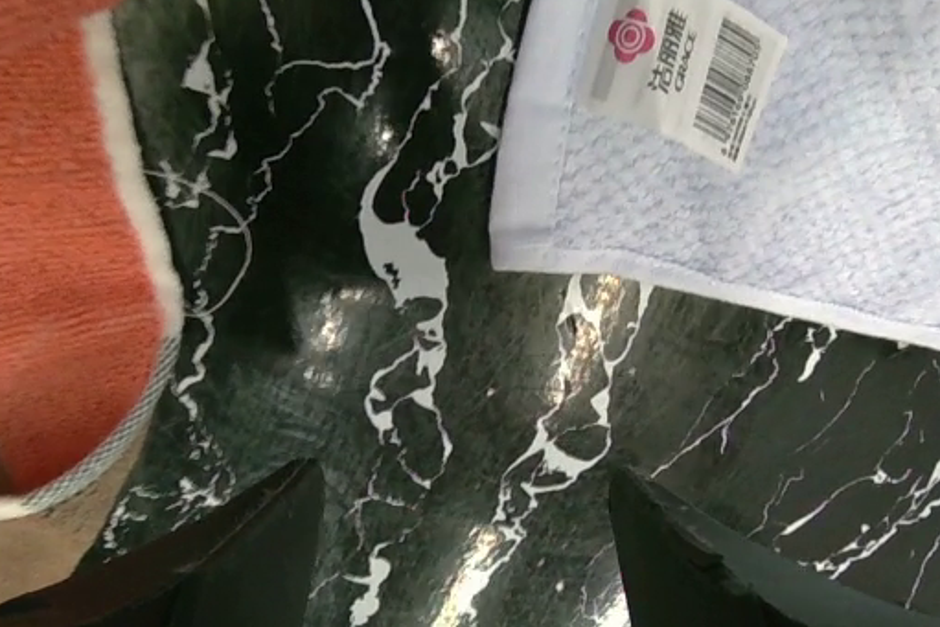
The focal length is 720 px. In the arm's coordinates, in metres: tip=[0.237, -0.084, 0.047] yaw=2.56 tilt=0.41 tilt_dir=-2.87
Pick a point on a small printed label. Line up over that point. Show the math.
Small printed label: at (679, 63)
Going straight down, the gripper lands at: (424, 380)
Error right in the picture: about 0.057 m
Error up in the picture: about 0.073 m
Picture right, in the arm's axes = (cos(yaw), sin(yaw)) = (cos(2.56), sin(2.56)) = (-0.836, 0.549)
Picture up, in the arm's axes = (-sin(yaw), cos(yaw)) = (-0.549, -0.836)
Move = error right * picture right + error up * picture up = 0.057 * (-0.836, 0.549) + 0.073 * (-0.549, -0.836) = (-0.088, -0.030) m
Target = tip + move = (0.237, -0.084) + (-0.088, -0.030) = (0.149, -0.114) m
Length of the move = sqrt((-0.088)^2 + (-0.030)^2) = 0.093 m
Lined up to begin with (within 0.02 m)? 0.093 >= 0.02, so no
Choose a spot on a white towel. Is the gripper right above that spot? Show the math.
White towel: at (891, 206)
Going straight down, the gripper lands at: (424, 380)
Error right in the picture: about 0.124 m
Error up in the picture: about 0.037 m
Picture right, in the arm's axes = (cos(yaw), sin(yaw)) = (cos(2.56), sin(2.56)) = (-0.836, 0.549)
Picture up, in the arm's axes = (-sin(yaw), cos(yaw)) = (-0.549, -0.836)
Move = error right * picture right + error up * picture up = 0.124 * (-0.836, 0.549) + 0.037 * (-0.549, -0.836) = (-0.124, 0.037) m
Target = tip + move = (0.237, -0.084) + (-0.124, 0.037) = (0.113, -0.047) m
Length of the move = sqrt((-0.124)^2 + 0.037^2) = 0.129 m
Lined up (within 0.02 m)? 0.129 >= 0.02, so no
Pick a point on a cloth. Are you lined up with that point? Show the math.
Cloth: at (34, 293)
Going straight down, the gripper lands at: (424, 380)
Error right in the picture: about -0.080 m
Error up in the picture: about 0.035 m
Picture right, in the arm's axes = (cos(yaw), sin(yaw)) = (cos(2.56), sin(2.56)) = (-0.836, 0.549)
Picture up, in the arm's axes = (-sin(yaw), cos(yaw)) = (-0.549, -0.836)
Move = error right * picture right + error up * picture up = -0.080 * (-0.836, 0.549) + 0.035 * (-0.549, -0.836) = (0.048, -0.073) m
Target = tip + move = (0.237, -0.084) + (0.048, -0.073) = (0.285, -0.157) m
Length of the move = sqrt(0.048^2 + (-0.073)^2) = 0.087 m
Lined up (within 0.02 m)? 0.087 >= 0.02, so no
